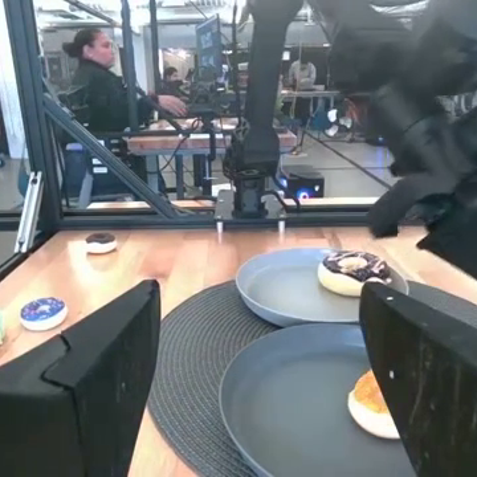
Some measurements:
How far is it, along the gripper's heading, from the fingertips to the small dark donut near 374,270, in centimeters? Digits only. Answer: 36.1
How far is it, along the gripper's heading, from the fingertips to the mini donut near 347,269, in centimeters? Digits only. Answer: 36.5
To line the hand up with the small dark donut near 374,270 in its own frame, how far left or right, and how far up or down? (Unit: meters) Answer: right 0.174, down 0.156
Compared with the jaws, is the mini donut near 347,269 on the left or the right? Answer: right
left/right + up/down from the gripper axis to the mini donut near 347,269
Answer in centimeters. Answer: right 14.4, down 15.6
